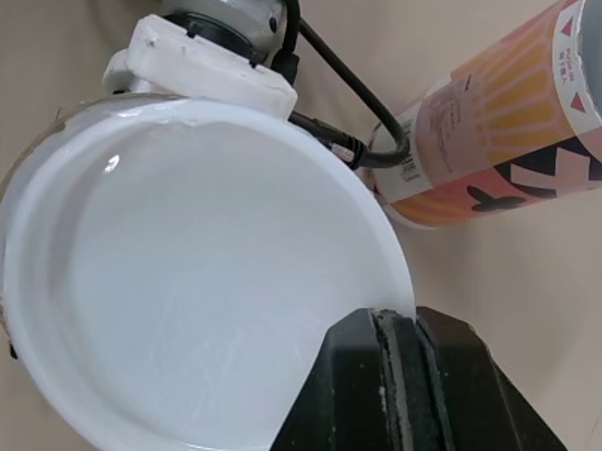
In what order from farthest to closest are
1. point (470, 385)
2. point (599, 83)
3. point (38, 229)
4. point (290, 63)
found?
point (290, 63) > point (599, 83) > point (38, 229) > point (470, 385)

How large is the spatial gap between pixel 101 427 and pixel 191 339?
2.1 cm

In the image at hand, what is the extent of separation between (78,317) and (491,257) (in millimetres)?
257

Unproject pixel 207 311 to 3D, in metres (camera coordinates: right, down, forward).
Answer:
(-0.017, 0.016, 0.110)

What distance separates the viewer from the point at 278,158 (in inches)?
4.03

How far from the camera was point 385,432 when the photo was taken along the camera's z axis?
61mm

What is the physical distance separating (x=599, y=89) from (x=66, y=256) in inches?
6.17

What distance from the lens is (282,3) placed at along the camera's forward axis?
235mm

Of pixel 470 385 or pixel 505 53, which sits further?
pixel 505 53

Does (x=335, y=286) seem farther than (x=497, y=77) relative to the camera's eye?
No

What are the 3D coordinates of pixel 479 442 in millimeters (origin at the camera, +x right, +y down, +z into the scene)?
(19, 23, 59)

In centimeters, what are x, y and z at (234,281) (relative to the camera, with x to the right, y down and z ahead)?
(-1.2, 1.1, 11.0)

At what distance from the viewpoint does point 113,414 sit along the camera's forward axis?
0.346 feet

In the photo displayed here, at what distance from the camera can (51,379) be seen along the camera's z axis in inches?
3.94

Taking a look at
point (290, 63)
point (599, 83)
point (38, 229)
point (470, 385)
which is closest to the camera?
point (470, 385)

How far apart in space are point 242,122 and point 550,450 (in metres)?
0.07

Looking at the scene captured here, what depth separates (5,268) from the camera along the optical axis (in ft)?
0.31

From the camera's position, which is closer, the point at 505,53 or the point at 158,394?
the point at 158,394

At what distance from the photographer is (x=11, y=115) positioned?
0.800 feet

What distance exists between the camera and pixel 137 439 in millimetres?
105

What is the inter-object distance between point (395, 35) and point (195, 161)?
0.759 feet

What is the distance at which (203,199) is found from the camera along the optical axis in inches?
4.15

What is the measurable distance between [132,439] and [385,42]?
0.818ft
